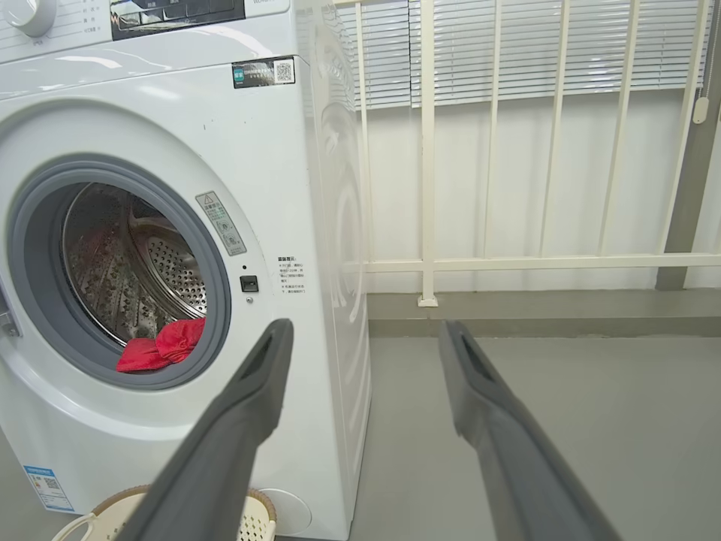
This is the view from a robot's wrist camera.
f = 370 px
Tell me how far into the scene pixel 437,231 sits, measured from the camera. That's 125 centimetres.
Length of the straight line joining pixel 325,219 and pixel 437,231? About 87 centimetres apart.
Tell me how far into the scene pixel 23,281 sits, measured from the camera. It's about 50 centimetres away.
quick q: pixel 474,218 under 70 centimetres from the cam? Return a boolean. false
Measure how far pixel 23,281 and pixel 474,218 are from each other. 114 centimetres or so.
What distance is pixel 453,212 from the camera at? Pixel 453,212 sits about 123 centimetres away.
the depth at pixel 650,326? It's roughly 109 centimetres from the lens.
